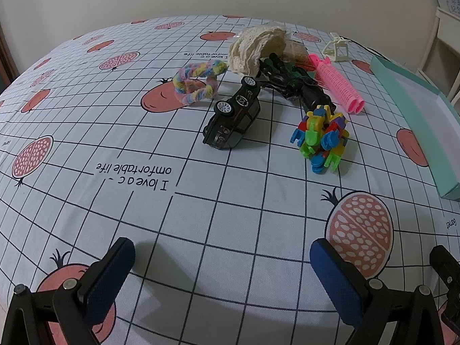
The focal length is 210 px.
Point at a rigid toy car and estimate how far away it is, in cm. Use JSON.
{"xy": [234, 118], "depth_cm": 13.5}
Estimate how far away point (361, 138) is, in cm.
16.7
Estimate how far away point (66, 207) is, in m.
0.128
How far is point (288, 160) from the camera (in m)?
0.150
